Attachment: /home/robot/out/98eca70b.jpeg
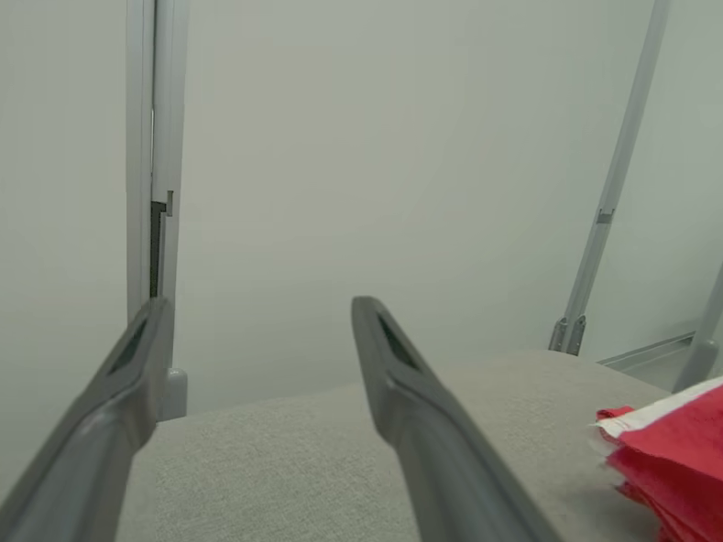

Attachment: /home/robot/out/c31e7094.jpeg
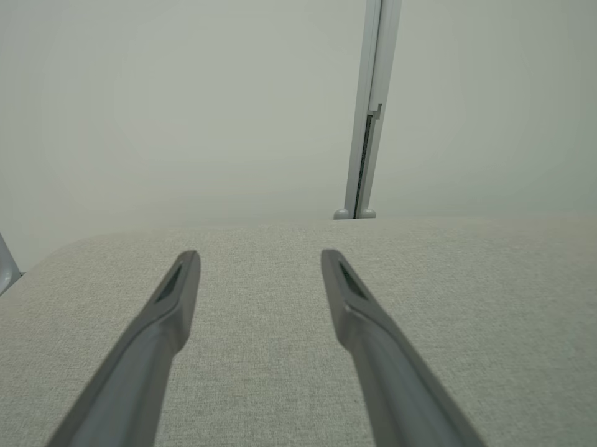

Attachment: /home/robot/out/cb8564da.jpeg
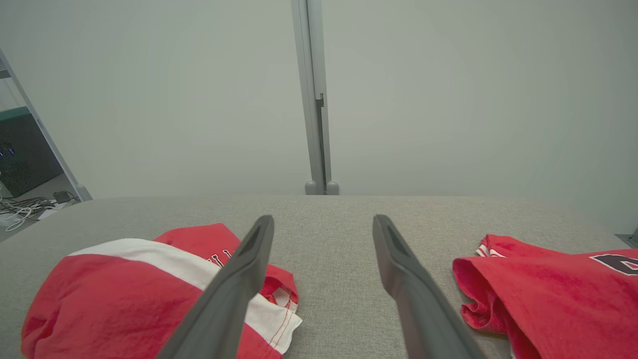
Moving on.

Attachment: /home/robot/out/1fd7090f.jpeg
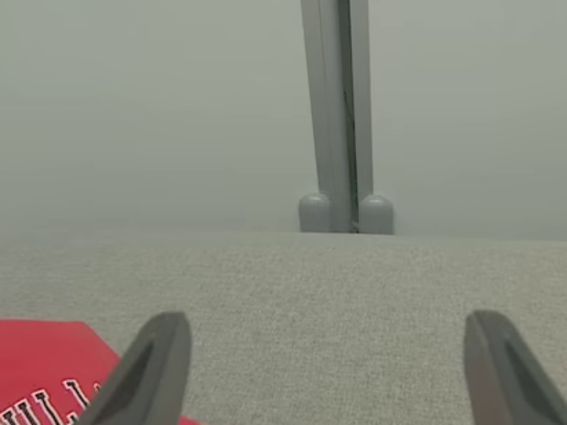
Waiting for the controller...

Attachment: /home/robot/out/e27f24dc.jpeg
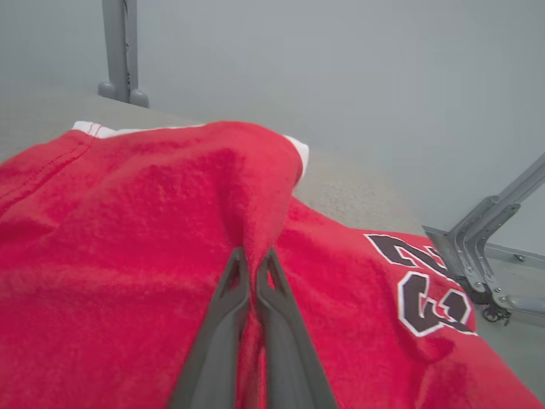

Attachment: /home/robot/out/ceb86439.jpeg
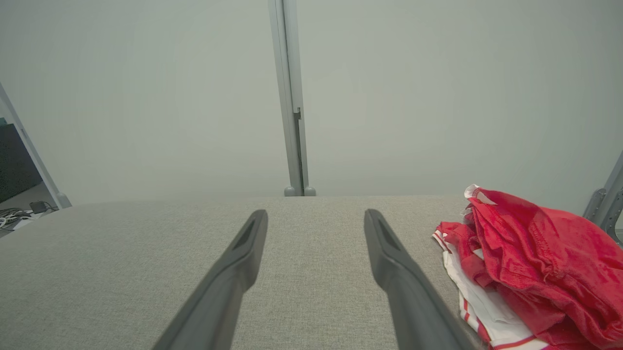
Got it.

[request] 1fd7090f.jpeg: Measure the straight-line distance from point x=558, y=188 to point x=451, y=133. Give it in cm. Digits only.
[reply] 13.1
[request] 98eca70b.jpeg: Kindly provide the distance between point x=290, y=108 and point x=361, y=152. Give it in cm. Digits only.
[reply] 14.4
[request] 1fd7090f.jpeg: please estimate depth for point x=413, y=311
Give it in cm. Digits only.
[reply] 36.7
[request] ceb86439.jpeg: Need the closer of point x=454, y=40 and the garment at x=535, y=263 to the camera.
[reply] garment at x=535, y=263
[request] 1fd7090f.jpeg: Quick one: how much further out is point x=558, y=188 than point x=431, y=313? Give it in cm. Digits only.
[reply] 36.8
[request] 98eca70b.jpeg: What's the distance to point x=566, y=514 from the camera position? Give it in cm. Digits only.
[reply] 30.6
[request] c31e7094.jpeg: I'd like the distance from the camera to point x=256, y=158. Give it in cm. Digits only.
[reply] 75.8
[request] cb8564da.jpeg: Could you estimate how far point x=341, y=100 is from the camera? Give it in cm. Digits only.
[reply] 66.4
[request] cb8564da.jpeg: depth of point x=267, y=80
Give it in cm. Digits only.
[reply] 67.1
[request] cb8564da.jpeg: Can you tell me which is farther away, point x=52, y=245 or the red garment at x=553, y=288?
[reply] point x=52, y=245
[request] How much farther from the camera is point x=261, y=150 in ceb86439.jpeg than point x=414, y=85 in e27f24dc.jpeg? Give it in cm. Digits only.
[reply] 16.6
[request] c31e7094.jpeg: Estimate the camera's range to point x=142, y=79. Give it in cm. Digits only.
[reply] 64.5
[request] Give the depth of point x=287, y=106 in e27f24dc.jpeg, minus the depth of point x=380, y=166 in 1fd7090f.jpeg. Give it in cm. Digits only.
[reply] -10.6
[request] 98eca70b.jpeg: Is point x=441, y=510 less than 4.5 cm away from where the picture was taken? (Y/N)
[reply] N
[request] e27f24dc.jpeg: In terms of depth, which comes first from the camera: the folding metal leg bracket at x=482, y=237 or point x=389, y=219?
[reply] point x=389, y=219
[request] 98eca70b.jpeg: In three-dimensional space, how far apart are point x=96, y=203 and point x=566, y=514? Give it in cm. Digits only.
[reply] 55.1
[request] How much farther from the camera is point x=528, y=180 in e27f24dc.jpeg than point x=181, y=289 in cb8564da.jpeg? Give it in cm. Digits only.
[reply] 56.4
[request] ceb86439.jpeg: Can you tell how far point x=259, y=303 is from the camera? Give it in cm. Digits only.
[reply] 26.2
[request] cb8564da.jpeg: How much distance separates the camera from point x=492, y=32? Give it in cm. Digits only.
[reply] 53.1
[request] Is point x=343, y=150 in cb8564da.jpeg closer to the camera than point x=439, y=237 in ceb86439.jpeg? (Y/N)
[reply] N
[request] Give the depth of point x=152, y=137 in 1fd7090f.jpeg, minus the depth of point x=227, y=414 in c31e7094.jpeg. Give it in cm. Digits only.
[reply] 61.6
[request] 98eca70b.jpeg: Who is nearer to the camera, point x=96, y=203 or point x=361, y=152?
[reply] point x=96, y=203
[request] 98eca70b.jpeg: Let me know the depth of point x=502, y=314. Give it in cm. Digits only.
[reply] 107.9
